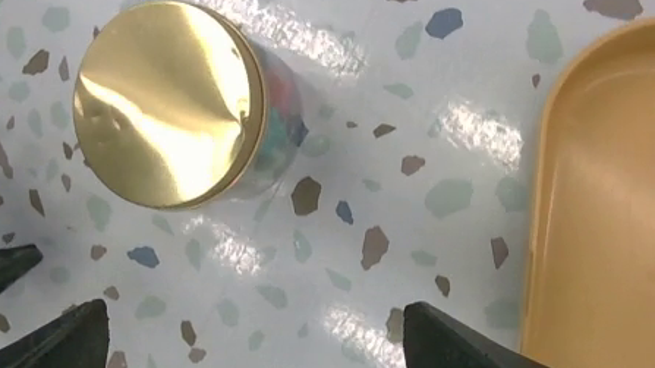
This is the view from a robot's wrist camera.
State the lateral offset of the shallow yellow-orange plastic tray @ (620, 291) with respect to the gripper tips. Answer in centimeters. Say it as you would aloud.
right: fifteen centimetres
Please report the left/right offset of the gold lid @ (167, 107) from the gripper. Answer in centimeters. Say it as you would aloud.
left: three centimetres
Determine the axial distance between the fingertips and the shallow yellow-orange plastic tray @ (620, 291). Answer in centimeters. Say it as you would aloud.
five centimetres
